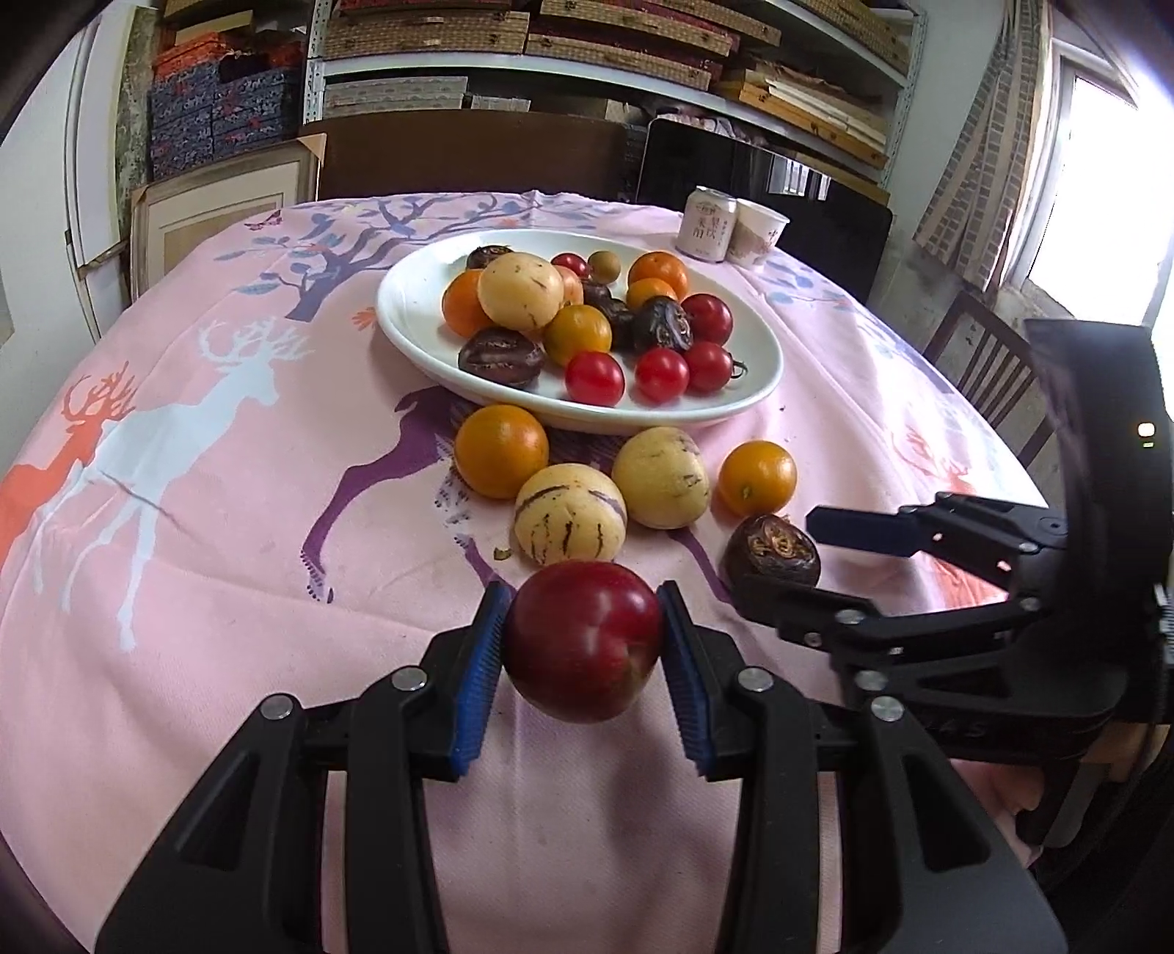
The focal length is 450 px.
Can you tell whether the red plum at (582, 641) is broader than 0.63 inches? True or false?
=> true
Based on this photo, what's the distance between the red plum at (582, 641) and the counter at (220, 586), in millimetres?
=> roughly 139 millimetres
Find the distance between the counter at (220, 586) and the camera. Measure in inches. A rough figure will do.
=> roughly 5 inches
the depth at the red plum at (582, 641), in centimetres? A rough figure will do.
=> roughly 9 centimetres
